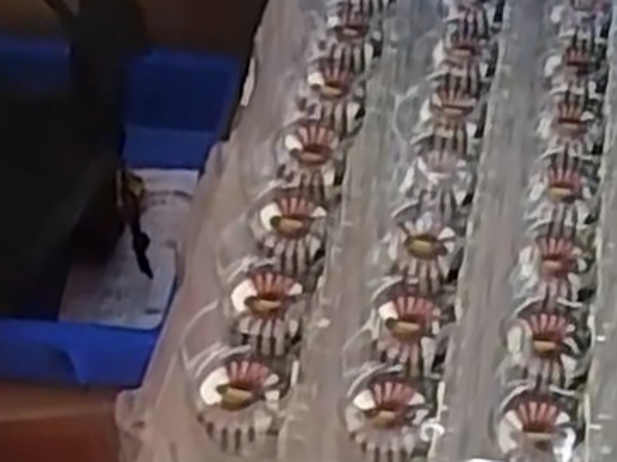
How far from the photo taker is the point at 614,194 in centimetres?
35.7

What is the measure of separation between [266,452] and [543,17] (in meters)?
0.21

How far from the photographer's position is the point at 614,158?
370 mm

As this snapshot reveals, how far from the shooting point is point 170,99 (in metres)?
0.83

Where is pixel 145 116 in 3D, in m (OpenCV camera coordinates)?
(-0.110, -0.079, 0.845)

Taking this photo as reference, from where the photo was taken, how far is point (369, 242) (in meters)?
0.34

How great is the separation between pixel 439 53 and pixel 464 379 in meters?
0.14

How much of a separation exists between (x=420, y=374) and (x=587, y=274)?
0.06 metres

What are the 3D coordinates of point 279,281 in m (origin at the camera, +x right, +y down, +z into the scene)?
(-0.008, 0.015, 0.337)

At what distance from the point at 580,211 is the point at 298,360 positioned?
0.343 feet

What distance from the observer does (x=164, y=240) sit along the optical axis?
756 millimetres

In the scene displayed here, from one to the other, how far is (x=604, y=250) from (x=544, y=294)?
28mm

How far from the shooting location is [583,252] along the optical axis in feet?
1.13

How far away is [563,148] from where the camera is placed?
37.4 centimetres

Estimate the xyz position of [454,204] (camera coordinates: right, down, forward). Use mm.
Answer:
(46, -9, 358)

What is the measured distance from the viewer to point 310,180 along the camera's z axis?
364mm

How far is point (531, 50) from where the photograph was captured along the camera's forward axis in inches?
16.12
